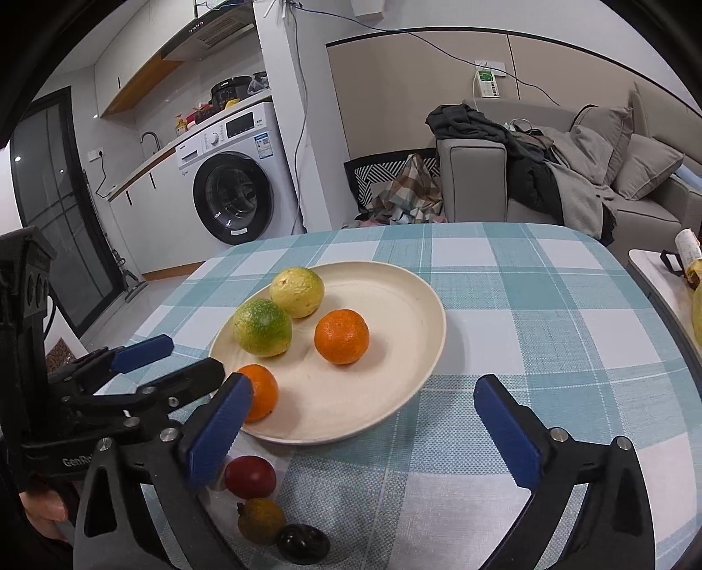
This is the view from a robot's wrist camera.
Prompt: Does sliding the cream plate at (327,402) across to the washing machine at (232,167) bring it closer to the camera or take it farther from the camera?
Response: farther

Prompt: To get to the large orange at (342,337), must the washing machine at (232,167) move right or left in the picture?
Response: right

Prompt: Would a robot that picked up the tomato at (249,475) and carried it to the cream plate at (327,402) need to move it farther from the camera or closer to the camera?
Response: farther

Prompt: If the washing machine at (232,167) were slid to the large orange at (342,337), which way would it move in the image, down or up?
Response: down

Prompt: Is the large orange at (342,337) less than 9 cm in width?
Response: yep

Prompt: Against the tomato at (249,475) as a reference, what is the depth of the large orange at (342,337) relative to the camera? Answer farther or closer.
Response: farther

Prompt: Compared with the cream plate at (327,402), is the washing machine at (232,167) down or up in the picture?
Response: up

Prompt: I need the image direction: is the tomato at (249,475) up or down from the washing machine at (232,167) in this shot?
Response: down

